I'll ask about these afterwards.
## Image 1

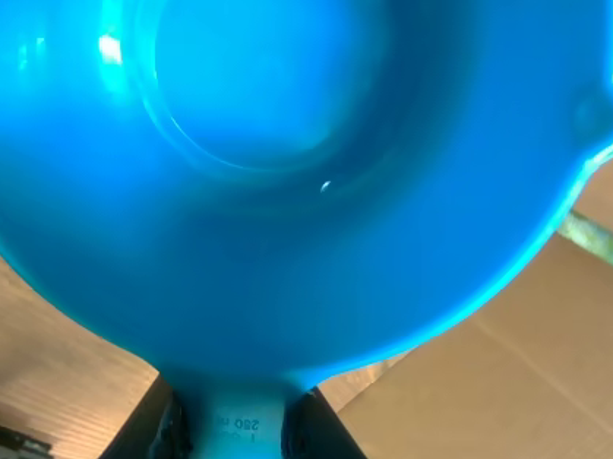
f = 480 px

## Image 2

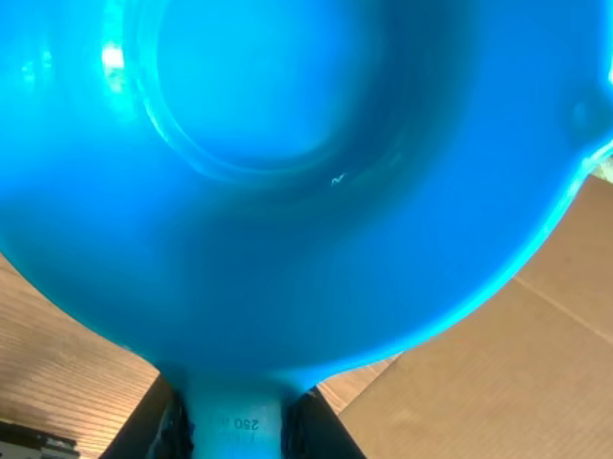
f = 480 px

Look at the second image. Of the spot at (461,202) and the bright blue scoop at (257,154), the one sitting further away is the bright blue scoop at (257,154).
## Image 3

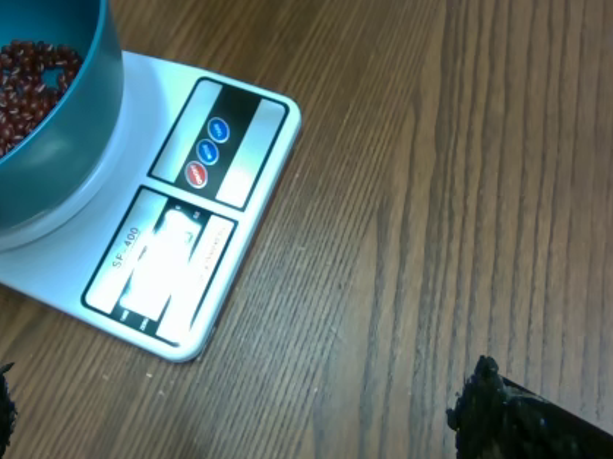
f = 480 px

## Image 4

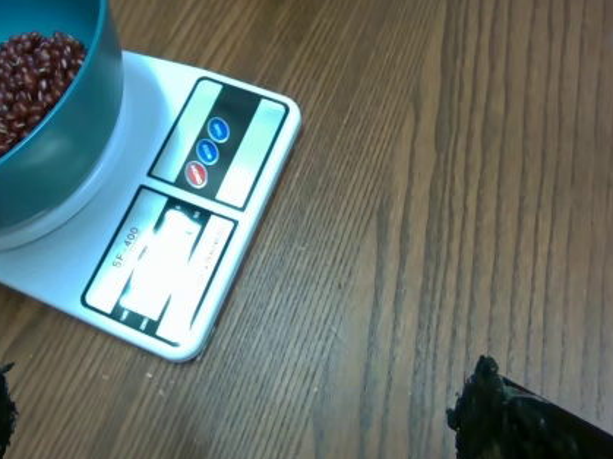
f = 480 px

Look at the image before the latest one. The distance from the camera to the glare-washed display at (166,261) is 22.7 centimeters.
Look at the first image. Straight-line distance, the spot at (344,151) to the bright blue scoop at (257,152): 1.8 centimeters.
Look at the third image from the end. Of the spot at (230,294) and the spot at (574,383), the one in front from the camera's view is the spot at (230,294).
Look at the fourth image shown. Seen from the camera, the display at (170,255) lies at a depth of 22.8 centimeters.
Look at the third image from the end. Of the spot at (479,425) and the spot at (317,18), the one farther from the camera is the spot at (479,425).
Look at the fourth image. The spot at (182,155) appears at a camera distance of 24.6 centimeters.
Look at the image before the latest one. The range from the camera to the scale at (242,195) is 24.2 centimeters.
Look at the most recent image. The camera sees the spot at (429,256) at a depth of 24.4 centimeters.
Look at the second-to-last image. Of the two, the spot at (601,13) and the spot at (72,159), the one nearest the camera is the spot at (72,159).
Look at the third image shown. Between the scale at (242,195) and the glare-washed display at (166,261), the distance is 5.1 centimeters.
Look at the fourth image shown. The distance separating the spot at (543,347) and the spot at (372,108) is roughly 14.8 centimeters.
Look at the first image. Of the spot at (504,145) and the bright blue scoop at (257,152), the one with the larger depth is the bright blue scoop at (257,152).
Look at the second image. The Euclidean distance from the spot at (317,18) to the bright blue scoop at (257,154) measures 3.1 centimeters.
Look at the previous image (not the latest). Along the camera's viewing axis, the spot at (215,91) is 26.1 centimeters out.
